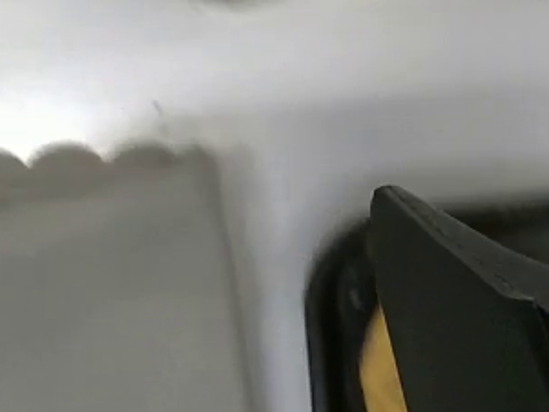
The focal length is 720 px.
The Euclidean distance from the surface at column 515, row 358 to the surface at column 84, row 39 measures 24.3 centimetres.
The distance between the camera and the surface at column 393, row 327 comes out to 14.1 centimetres.
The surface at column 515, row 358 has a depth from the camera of 9.0 centimetres.
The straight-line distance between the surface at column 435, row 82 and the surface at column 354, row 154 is 4.5 centimetres.
